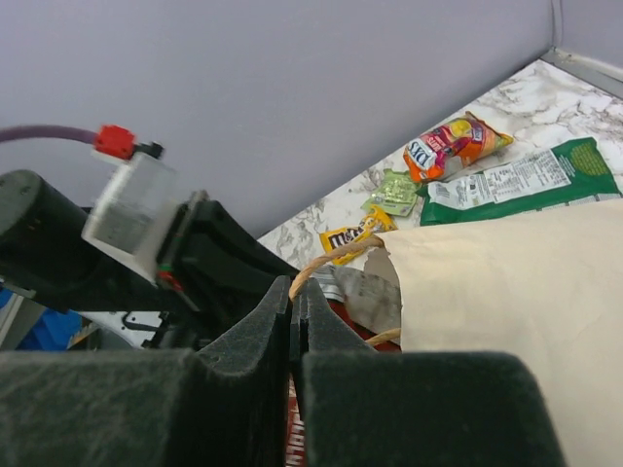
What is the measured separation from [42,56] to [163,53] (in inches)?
6.57

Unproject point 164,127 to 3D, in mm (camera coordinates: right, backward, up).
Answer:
(-258, -660, 186)

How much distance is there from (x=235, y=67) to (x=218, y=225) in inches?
17.86

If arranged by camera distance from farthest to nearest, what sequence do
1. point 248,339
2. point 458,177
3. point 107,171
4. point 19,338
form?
1. point 19,338
2. point 107,171
3. point 458,177
4. point 248,339

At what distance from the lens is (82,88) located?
588mm

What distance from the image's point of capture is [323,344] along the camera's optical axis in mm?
81

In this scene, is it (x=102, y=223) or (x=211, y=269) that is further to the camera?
(x=211, y=269)

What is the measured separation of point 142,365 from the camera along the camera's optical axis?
33 millimetres

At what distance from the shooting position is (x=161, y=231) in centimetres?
23.2

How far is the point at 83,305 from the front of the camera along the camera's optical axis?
283 mm

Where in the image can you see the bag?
[506,293]

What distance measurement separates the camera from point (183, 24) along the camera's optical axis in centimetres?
56.0

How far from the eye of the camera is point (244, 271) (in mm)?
258

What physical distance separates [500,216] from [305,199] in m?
0.428

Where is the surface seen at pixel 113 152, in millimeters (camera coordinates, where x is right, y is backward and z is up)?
(-106, -202, 44)

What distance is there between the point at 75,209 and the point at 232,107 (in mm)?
463

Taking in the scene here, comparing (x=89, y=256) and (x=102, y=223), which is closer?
(x=102, y=223)

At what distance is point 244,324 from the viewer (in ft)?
0.310

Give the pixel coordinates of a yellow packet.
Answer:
(355, 234)
